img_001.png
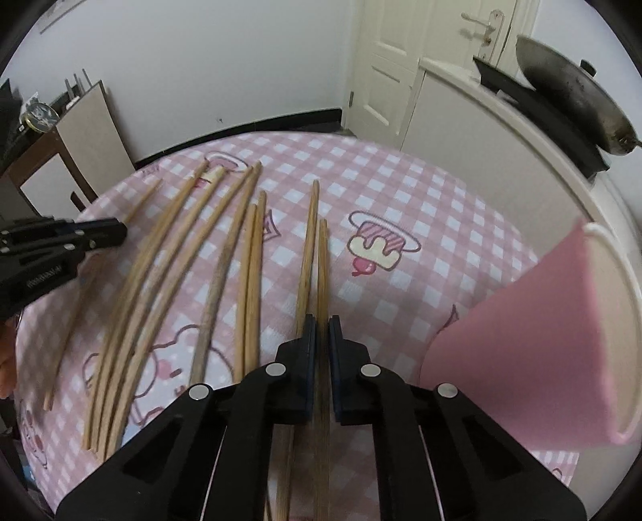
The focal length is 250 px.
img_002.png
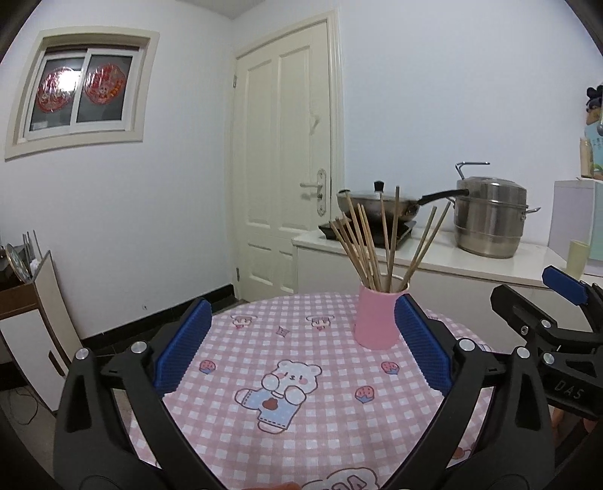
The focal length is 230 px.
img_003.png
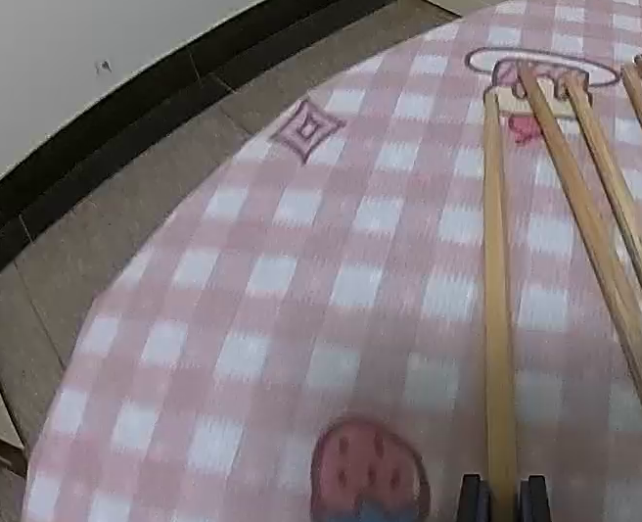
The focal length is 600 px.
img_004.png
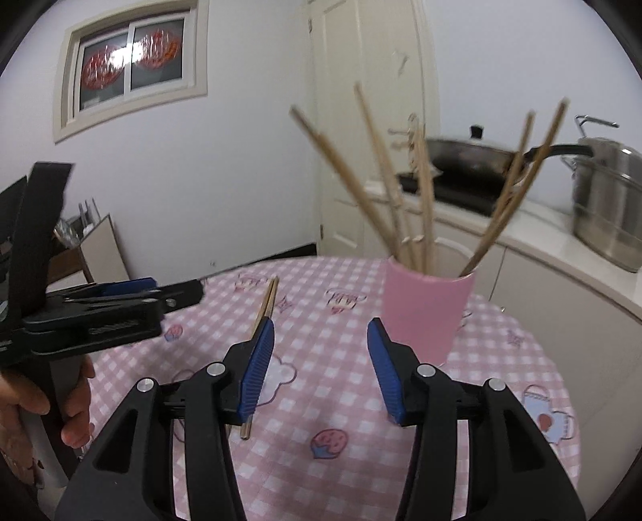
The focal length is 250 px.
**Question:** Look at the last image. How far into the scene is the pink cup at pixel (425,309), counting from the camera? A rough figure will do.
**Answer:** Its depth is about 175 mm.

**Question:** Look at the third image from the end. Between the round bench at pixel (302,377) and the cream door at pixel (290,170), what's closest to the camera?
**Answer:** Pretty sure it's the round bench.

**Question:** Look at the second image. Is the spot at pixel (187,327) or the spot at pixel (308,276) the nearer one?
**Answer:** The spot at pixel (187,327) is closest.

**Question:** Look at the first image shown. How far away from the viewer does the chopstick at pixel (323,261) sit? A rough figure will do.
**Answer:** 155 mm.

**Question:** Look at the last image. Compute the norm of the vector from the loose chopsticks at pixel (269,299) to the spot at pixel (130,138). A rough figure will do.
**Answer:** Around 1410 mm, point to point.

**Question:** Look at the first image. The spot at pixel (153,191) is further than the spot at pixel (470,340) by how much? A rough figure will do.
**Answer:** Around 96 mm, I think.

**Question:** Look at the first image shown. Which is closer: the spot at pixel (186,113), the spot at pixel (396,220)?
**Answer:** The closer one is the spot at pixel (396,220).

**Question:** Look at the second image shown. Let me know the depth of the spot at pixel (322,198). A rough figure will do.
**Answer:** I'd estimate 1251 mm.

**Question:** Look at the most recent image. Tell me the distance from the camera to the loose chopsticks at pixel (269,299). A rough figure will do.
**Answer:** It's roughly 332 mm from the lens.

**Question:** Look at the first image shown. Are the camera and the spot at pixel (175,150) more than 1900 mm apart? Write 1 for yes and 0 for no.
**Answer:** 0

